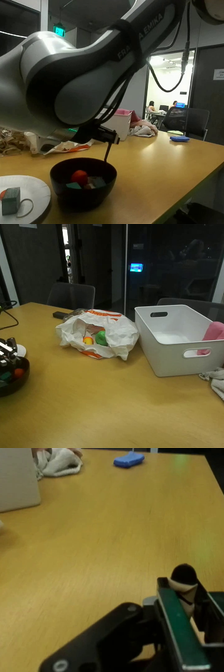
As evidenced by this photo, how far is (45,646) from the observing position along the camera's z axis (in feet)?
0.940

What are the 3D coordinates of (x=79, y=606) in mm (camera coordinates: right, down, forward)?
(-45, 66, 331)

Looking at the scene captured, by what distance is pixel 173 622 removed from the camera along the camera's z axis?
97 millimetres

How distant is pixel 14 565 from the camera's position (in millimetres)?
407

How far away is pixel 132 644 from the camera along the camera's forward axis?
4.53 inches

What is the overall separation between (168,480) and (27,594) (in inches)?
21.43

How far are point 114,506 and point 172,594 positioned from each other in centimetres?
46.7

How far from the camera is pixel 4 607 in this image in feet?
1.105

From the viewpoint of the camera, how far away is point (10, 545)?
452 mm

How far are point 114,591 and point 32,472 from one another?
343 mm

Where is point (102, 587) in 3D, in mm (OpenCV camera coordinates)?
(-14, 42, 358)

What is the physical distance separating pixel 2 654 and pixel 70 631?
7.9 cm

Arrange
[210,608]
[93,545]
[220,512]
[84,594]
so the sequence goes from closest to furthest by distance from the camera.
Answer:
[210,608], [84,594], [93,545], [220,512]

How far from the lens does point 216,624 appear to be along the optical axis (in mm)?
108

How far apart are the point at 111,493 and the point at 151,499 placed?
0.114 meters

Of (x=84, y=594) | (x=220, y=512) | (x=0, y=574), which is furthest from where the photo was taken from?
(x=220, y=512)

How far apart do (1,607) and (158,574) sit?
0.773ft

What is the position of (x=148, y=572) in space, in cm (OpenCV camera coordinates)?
(6.2, 2.0, 38.0)

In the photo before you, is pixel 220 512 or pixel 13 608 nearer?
pixel 13 608

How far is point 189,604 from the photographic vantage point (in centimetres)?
13.9

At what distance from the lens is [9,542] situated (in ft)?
1.508

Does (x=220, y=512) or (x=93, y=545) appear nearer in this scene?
(x=93, y=545)

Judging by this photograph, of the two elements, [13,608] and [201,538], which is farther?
[201,538]
